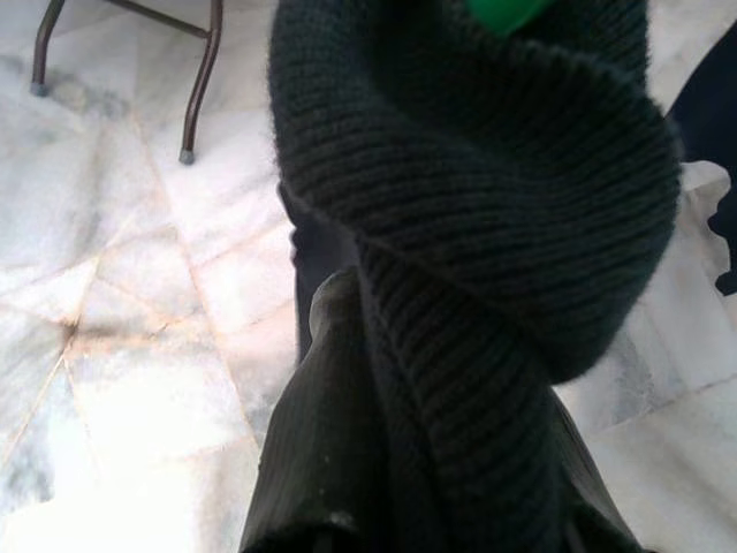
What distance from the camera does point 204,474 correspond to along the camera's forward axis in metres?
0.670

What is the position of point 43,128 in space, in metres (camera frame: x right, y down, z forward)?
(-0.636, -0.298, 0.896)

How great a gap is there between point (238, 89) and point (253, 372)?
0.560 meters

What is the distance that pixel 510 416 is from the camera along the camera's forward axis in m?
0.067

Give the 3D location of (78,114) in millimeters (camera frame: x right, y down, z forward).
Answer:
(-572, -327, 905)

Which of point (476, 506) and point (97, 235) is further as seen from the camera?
point (97, 235)

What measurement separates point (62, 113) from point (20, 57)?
210mm

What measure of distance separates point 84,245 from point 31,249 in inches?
3.73

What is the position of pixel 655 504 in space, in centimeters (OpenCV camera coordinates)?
(38.9, 30.4, 63.6)

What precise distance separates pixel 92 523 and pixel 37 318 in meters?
0.335

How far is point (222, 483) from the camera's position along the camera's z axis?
0.665 m

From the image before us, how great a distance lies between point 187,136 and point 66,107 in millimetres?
303

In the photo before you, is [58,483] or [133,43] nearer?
[58,483]

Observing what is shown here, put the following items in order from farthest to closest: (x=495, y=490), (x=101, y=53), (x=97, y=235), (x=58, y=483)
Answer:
(x=101, y=53), (x=97, y=235), (x=58, y=483), (x=495, y=490)

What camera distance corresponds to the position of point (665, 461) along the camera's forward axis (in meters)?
0.654

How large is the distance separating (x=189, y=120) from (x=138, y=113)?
16.4 cm

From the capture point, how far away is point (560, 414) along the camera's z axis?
0.079 metres

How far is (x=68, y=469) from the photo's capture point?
66.5 cm

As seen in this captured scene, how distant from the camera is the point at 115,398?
0.702m

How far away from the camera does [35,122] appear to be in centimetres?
90.3

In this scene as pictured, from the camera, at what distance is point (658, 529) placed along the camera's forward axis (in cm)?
62.6

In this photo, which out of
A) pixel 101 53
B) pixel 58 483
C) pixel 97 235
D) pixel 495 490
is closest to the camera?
pixel 495 490

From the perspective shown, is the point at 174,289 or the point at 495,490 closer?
the point at 495,490
